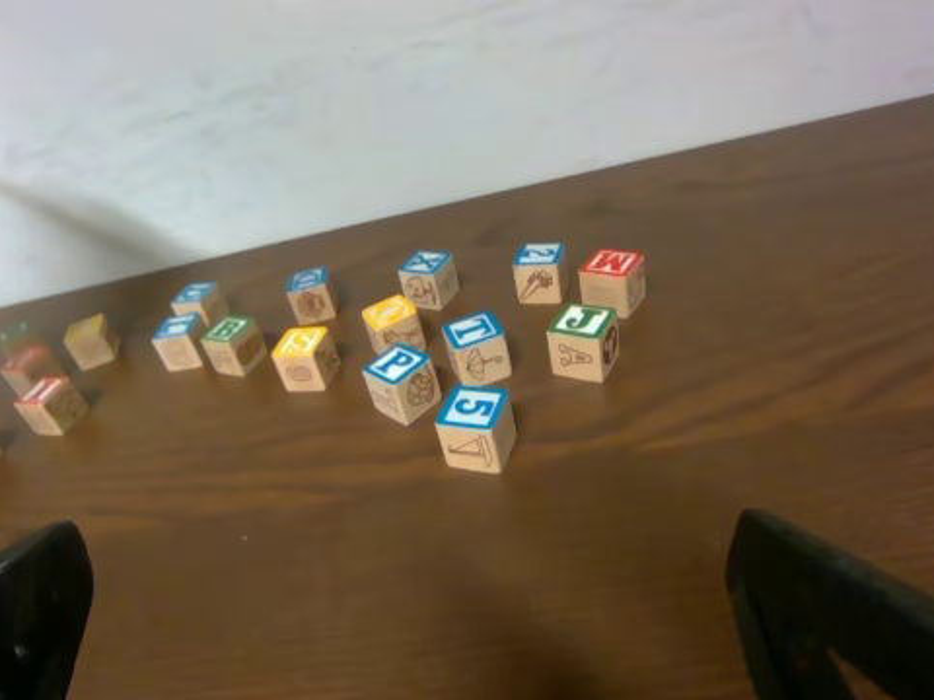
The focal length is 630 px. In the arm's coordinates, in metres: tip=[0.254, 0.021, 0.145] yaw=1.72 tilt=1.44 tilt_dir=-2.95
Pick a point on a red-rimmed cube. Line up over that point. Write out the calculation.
Red-rimmed cube: pixel (611, 273)
Going straight down, the gripper lands: below the image
Offset right in the image ≈ 0.099 m
Offset up in the image ≈ 0.281 m
Image right, in the arm's axes = (cos(yaw), sin(yaw)) = (cos(1.72), sin(1.72)) = (-0.149, 0.989)
Image up, in the arm's axes = (-sin(yaw), cos(yaw)) = (-0.989, -0.149)
Move = offset right × image right + offset up × image up = 0.099 × (-0.149, 0.989) + 0.281 × (-0.989, -0.149) = (-0.293, 0.056) m
Target = tip + move = (0.254, 0.021) + (-0.293, 0.056) = (-0.039, 0.077) m
Length of the move = √((-0.293)² + 0.056²) = 0.298 m
Already lined up (within 0.02 m)? 0.298 ≥ 0.02, so no
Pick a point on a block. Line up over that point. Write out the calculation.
Block: pixel (477, 417)
Going straight down, the gripper lands: below the image
Offset right in the image ≈ 0.006 m
Offset up in the image ≈ 0.177 m
Image right, in the arm's axes = (cos(yaw), sin(yaw)) = (cos(1.72), sin(1.72)) = (-0.149, 0.989)
Image up, in the arm's axes = (-sin(yaw), cos(yaw)) = (-0.989, -0.149)
Move = offset right × image right + offset up × image up = 0.006 × (-0.149, 0.989) + 0.177 × (-0.989, -0.149) = (-0.176, -0.020) m
Target = tip + move = (0.254, 0.021) + (-0.176, -0.020) = (0.078, 0.001) m
Length of the move = √((-0.176)² + (-0.020)²) = 0.177 m
Already lined up (within 0.02 m)? 0.177 ≥ 0.02, so no
